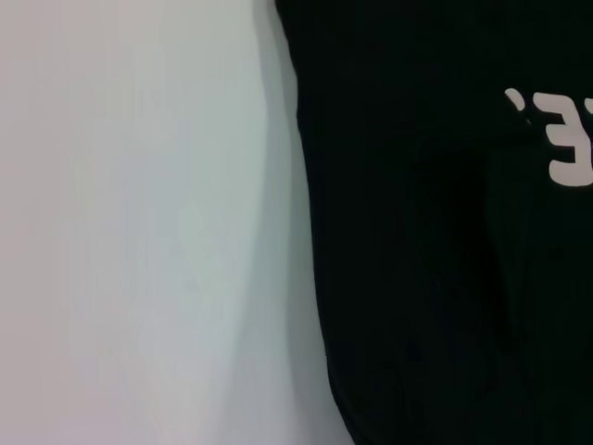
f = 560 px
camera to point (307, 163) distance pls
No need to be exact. Somewhere near 23 cm.
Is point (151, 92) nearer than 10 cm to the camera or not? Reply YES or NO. NO
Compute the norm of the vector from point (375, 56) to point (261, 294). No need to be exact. 13 cm
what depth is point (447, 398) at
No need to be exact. Maybe 22 cm.
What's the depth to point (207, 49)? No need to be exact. Roughly 23 cm from the viewpoint.
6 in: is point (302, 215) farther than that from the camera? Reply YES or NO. YES
